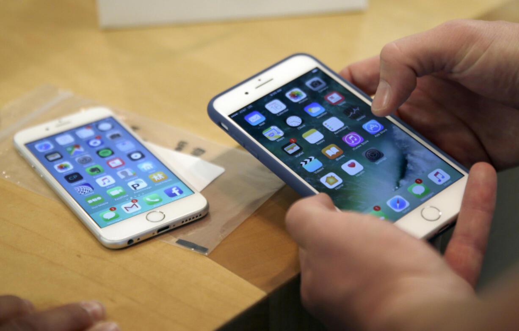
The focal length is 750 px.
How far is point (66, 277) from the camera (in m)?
0.36
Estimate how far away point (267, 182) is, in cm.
42.6
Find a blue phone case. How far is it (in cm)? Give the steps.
Location: (273, 160)
Edges: (211, 119), (466, 170)
Span in the image = √((466 - 211)² + (170 - 119)²) = 260 px
Actual span ≈ 13.8 cm
Distance = focal length · actual span / span in the image = 750 · 13.8 / 260 = 39.8 cm
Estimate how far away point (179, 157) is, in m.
0.44
